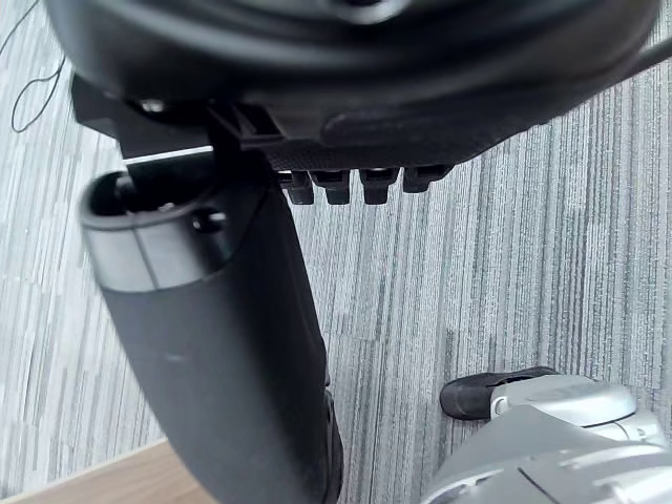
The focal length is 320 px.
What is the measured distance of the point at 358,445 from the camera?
24.13 inches

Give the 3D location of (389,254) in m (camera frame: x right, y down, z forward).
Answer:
(0.096, -0.003, 0.637)

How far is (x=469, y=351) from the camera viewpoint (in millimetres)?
563

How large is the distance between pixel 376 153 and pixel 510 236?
571mm

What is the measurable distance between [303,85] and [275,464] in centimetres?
7.3

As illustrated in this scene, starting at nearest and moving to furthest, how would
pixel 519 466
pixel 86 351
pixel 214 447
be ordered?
pixel 214 447 < pixel 519 466 < pixel 86 351

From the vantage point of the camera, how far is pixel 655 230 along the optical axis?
488 mm

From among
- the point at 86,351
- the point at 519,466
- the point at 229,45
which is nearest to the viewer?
the point at 229,45

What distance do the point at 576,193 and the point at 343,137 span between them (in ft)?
2.06

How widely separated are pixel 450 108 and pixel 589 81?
21 millimetres

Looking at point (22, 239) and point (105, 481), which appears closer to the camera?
point (105, 481)

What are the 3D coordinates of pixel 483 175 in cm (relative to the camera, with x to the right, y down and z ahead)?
(26.8, -15.1, 59.7)

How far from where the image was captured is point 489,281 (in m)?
0.57

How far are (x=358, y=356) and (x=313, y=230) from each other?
0.940 feet

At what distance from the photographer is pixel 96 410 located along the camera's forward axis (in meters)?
0.91

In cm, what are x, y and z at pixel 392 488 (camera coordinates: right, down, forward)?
(9.3, 42.7, 57.9)

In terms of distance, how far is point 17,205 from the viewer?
118.9 centimetres

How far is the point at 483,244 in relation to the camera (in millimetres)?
579

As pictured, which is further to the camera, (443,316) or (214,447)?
(443,316)

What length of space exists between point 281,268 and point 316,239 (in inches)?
25.24

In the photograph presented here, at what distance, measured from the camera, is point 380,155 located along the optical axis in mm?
77

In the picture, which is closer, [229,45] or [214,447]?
[229,45]

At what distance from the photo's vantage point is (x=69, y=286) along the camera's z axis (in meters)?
1.02
